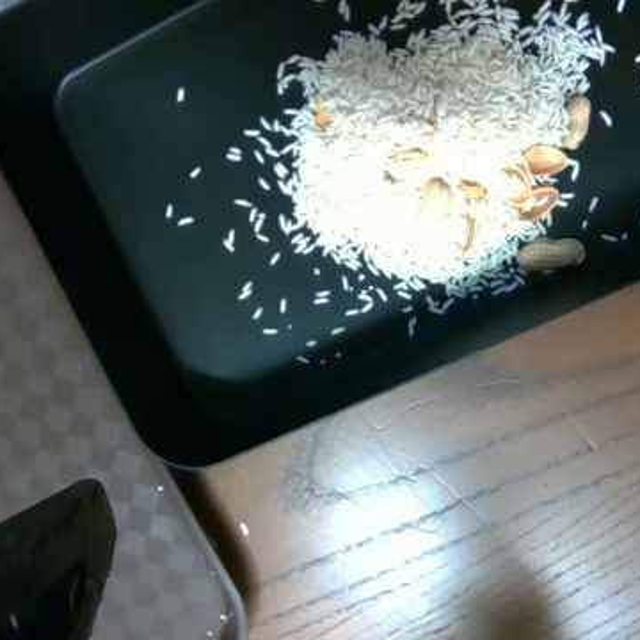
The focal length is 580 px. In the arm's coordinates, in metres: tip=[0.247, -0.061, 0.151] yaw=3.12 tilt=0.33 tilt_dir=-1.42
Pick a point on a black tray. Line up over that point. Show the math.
Black tray: at (191, 361)
Going straight down, the gripper lands at: (406, 369)
Offset right in the image ≈ -0.099 m
Offset up in the image ≈ -0.003 m
Image right, in the arm's axes = (cos(yaw), sin(yaw)) = (cos(3.12), sin(3.12)) = (-1.000, 0.022)
Image up, in the arm's axes = (-sin(yaw), cos(yaw)) = (-0.022, -1.000)
Move = offset right · image right + offset up · image up = -0.099 · (-1.000, 0.022) + (-0.003) · (-0.022, -1.000) = (0.099, 0.001) m
Goal = tip + move = (0.247, -0.061) + (0.099, 0.001) = (0.346, -0.060) m
Distance to move = √(0.099² + 0.001²) = 0.099 m
Lined up before the move (within 0.02 m)? 0.099 ≥ 0.02, so no
